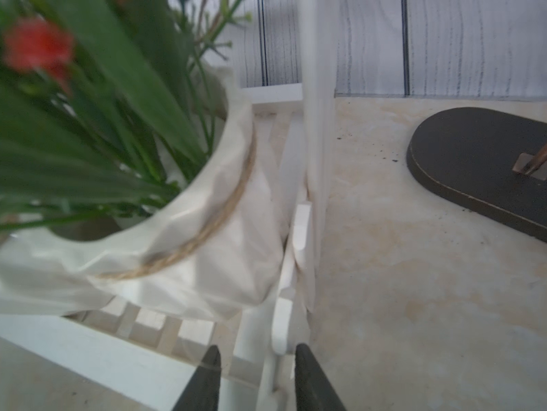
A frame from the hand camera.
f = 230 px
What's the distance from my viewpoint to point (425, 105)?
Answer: approximately 32.2 centimetres
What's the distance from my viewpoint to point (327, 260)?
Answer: approximately 24.5 centimetres
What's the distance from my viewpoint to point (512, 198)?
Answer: approximately 22.3 centimetres
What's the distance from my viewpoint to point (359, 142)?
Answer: approximately 31.3 centimetres
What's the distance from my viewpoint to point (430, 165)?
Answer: approximately 25.6 centimetres
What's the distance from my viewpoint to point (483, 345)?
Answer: approximately 18.8 centimetres
